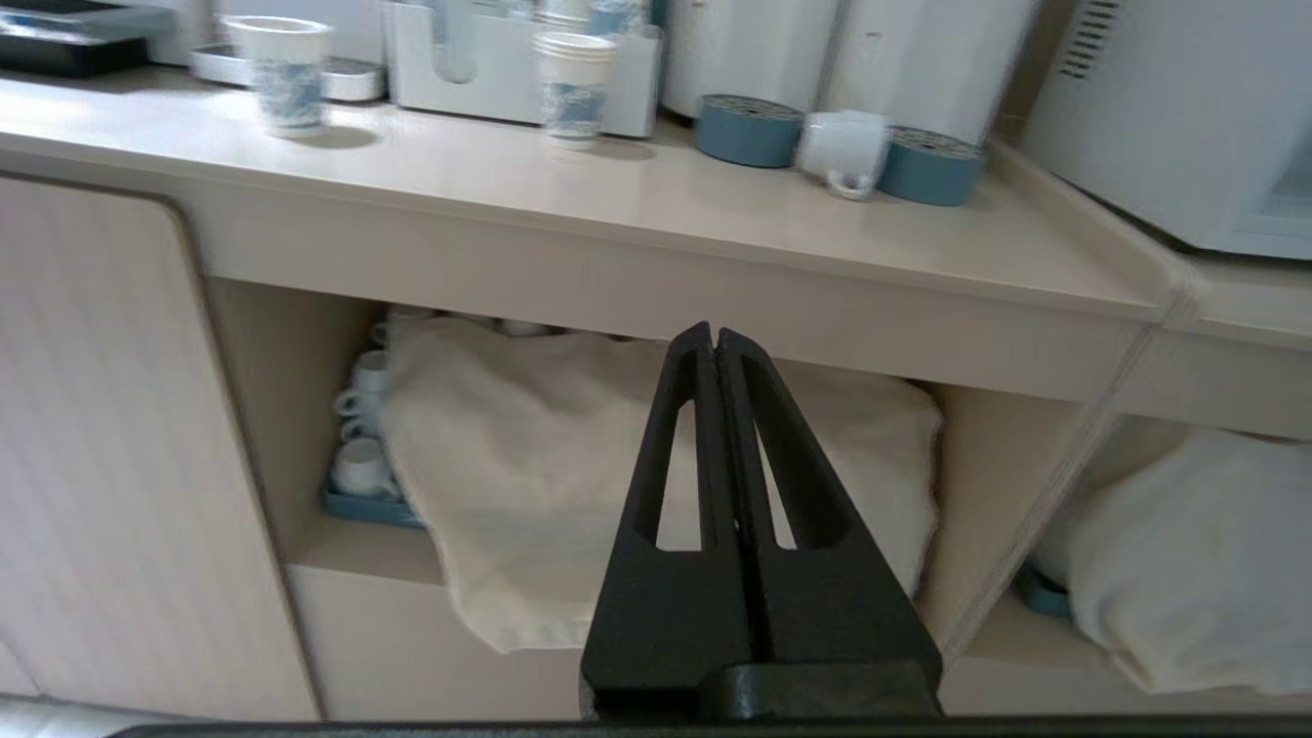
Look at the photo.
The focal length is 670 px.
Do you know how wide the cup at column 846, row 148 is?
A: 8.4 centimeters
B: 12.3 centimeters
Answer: A
